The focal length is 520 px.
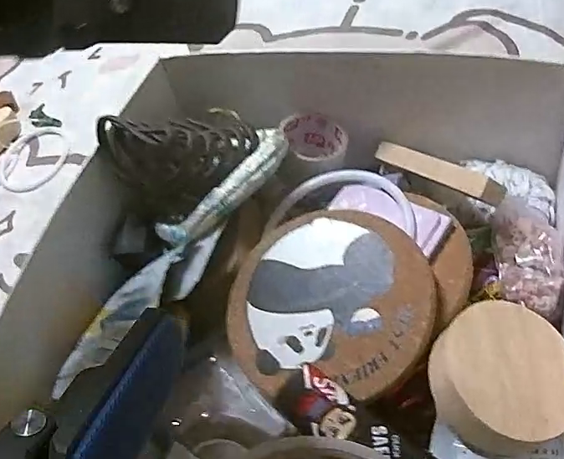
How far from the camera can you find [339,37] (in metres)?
0.477

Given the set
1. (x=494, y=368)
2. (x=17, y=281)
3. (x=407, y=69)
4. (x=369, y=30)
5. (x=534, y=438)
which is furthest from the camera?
(x=369, y=30)

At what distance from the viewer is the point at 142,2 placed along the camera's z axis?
0.106 m

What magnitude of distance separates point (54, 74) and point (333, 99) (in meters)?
0.407

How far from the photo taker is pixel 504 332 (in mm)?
199

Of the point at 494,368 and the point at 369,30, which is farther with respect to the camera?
the point at 369,30

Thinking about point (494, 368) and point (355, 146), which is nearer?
point (494, 368)

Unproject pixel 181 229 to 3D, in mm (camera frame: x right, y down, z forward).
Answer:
(-51, 0, 260)

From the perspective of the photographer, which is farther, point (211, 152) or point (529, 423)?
point (211, 152)

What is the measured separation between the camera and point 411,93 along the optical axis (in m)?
0.286

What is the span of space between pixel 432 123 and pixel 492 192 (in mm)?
76

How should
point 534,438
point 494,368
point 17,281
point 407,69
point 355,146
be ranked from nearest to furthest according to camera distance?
point 534,438 → point 494,368 → point 17,281 → point 407,69 → point 355,146

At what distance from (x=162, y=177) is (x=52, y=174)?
22.2cm

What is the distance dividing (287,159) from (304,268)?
8.1cm

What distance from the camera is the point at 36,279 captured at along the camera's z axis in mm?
241

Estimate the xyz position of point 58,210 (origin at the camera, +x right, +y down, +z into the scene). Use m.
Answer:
(-0.117, -0.007, 0.252)

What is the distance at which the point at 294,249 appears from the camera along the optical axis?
247 millimetres

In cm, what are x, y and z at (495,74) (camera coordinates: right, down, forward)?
(11.6, -8.4, 25.7)

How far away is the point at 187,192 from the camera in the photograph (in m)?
0.283

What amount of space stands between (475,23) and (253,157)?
1.026ft

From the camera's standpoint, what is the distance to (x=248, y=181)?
25.9cm

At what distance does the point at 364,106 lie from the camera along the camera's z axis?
30.4 cm

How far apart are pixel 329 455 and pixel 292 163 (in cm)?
17.2
